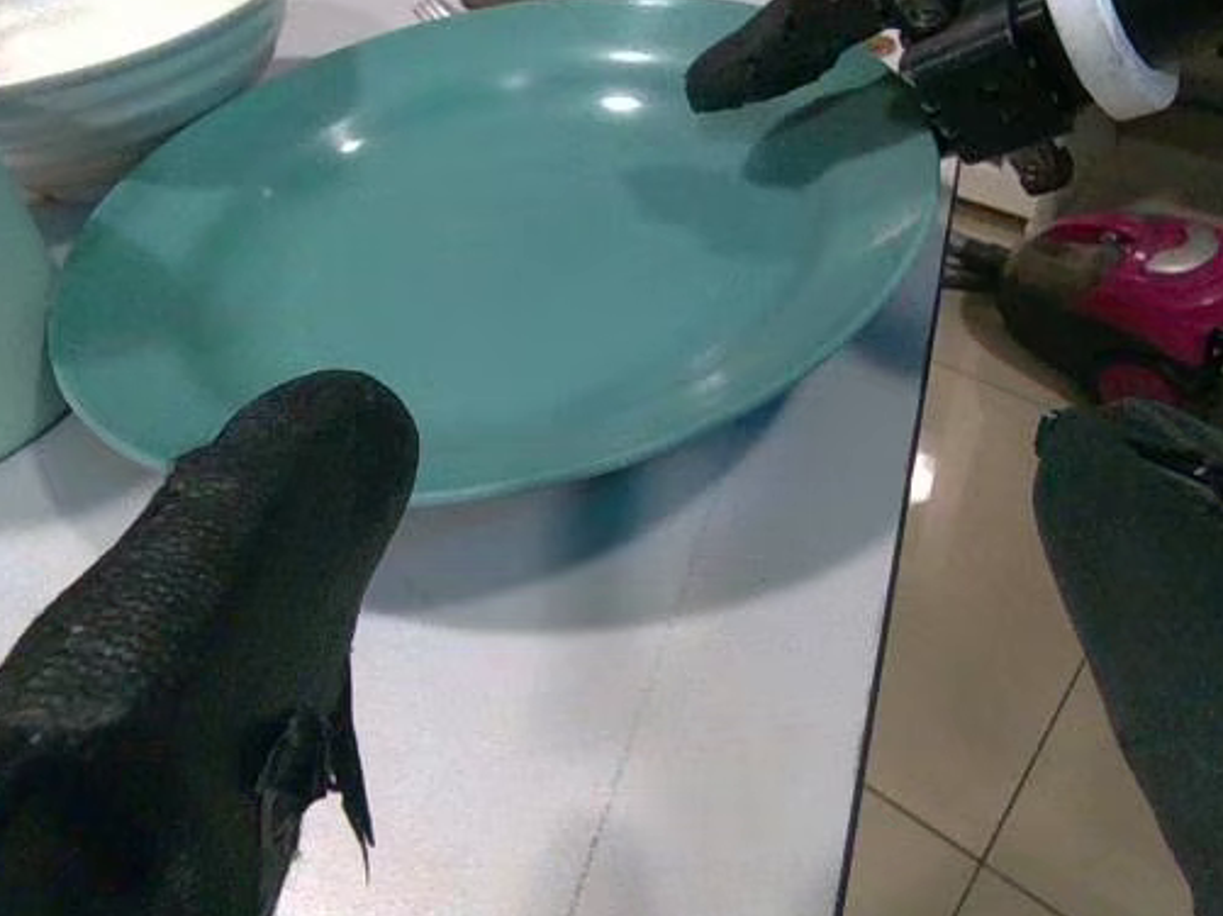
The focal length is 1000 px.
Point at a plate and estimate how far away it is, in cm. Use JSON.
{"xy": [478, 208], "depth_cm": 30.9}
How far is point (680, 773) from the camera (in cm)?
17.6
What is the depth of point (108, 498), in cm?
23.9
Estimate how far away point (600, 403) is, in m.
0.24
